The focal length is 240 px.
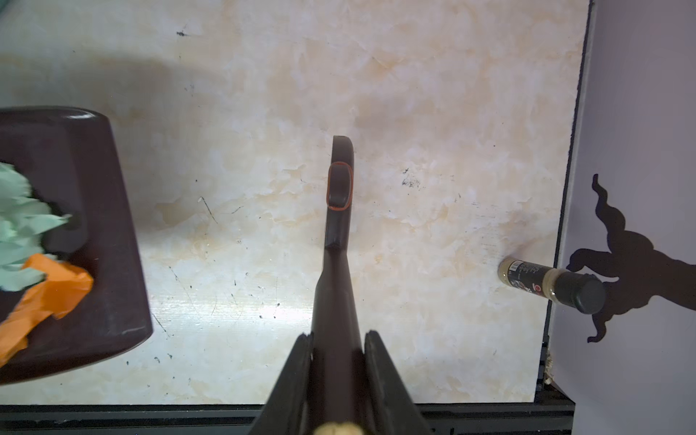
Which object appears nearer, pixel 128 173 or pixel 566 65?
pixel 128 173

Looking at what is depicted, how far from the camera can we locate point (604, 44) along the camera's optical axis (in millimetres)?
416

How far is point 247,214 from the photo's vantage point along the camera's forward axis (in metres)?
0.301

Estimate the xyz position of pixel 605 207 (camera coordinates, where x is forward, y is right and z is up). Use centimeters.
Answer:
(38.9, 42.7, -0.1)

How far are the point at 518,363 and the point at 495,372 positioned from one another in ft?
0.138

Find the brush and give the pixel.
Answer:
[337, 241]

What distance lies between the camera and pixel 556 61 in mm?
373

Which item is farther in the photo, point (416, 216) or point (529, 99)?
point (529, 99)

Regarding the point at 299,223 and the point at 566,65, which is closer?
the point at 299,223

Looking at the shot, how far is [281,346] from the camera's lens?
0.315 metres

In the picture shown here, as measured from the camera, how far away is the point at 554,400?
40.4 centimetres

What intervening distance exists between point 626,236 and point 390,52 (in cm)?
43.1

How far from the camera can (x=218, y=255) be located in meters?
0.297

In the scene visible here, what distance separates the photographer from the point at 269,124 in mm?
302

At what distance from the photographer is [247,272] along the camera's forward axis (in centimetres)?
30.4

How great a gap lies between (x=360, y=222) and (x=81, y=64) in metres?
0.357

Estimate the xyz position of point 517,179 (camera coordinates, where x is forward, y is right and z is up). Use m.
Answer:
(0.368, 0.272, 0.038)

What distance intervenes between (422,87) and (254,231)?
28.7cm
